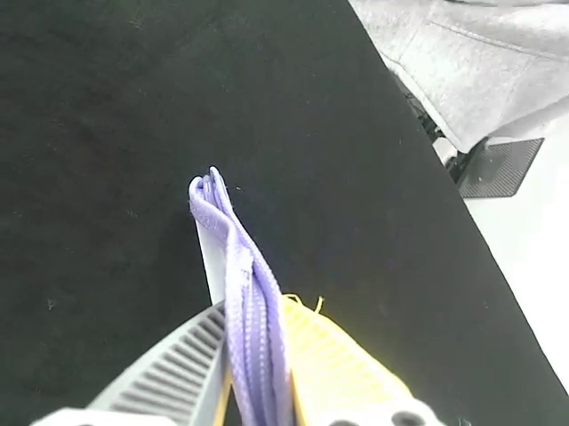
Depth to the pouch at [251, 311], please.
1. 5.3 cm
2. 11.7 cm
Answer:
2
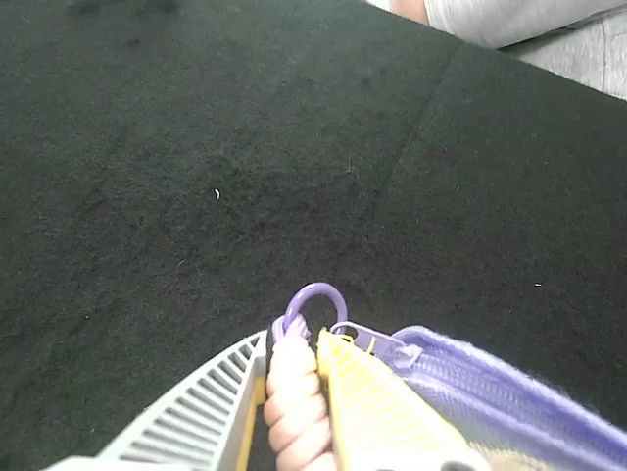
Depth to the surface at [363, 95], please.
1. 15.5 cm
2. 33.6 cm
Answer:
2
